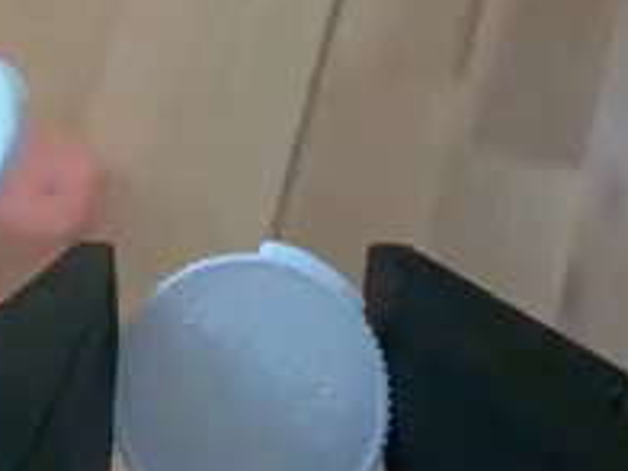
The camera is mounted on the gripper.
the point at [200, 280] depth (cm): 10
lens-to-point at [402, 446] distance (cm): 10
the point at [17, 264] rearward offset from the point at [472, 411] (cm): 14
